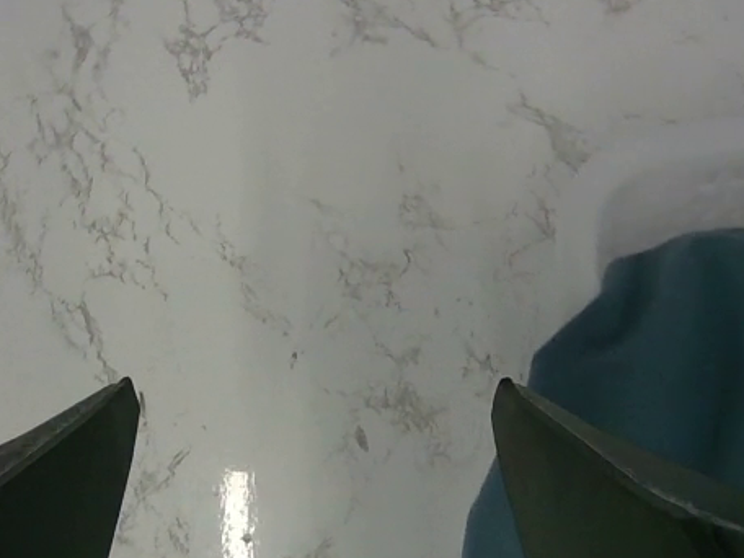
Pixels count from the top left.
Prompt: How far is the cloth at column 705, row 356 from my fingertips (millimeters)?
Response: 131 millimeters.

